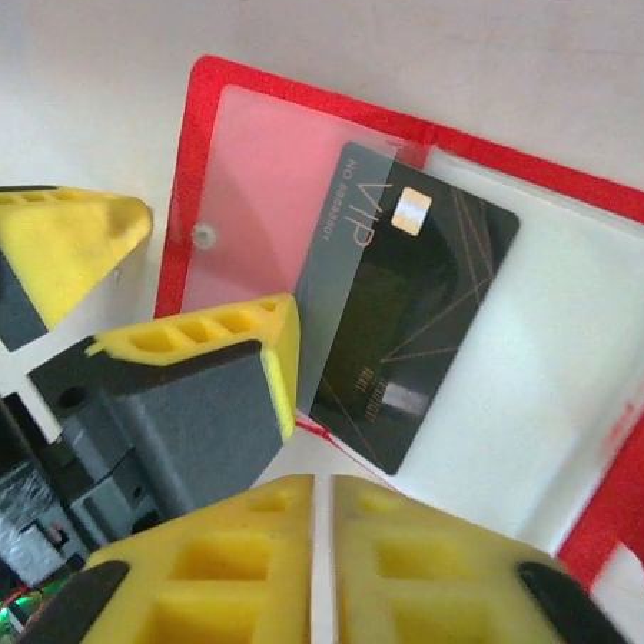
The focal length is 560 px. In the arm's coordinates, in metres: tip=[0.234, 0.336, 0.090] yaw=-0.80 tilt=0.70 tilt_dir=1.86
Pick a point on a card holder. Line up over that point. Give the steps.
Card holder: pixel (193, 172)
Going straight down, the gripper lands at: (490, 386)
Gap right in the picture ≈ -0.108 m
Gap up in the picture ≈ 0.060 m
Picture right, in the arm's axes = (cos(yaw), sin(yaw)) = (cos(-0.80), sin(-0.80)) = (0.697, -0.717)
Picture up, in the arm's axes = (-sin(yaw), cos(yaw)) = (0.717, 0.697)
Move = gap right × picture right + gap up × picture up = -0.108 × (0.697, -0.717) + 0.060 × (0.717, 0.697) = (-0.032, 0.119) m
Target = tip + move = (0.234, 0.336) + (-0.032, 0.119) = (0.202, 0.455) m
Length of the move = √((-0.032)² + 0.119²) = 0.123 m
Lined up before the move (within 0.02 m)? 0.123 ≥ 0.02, so no
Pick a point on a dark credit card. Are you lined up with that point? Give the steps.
Dark credit card: pixel (420, 316)
Going straight down, the gripper lands at: (490, 386)
Gap right in the picture ≈ -0.020 m
Gap up in the picture ≈ 0.018 m
Picture right, in the arm's axes = (cos(yaw), sin(yaw)) = (cos(-0.80), sin(-0.80)) = (0.697, -0.717)
Picture up, in the arm's axes = (-sin(yaw), cos(yaw)) = (0.717, 0.697)
Move = gap right × picture right + gap up × picture up = -0.020 × (0.697, -0.717) + 0.018 × (0.717, 0.697) = (-0.001, 0.027) m
Target = tip + move = (0.234, 0.336) + (-0.001, 0.027) = (0.233, 0.363) m
Length of the move = √((-0.001)² + 0.027²) = 0.027 m
Lined up (within 0.02 m)? 0.027 ≥ 0.02, so no
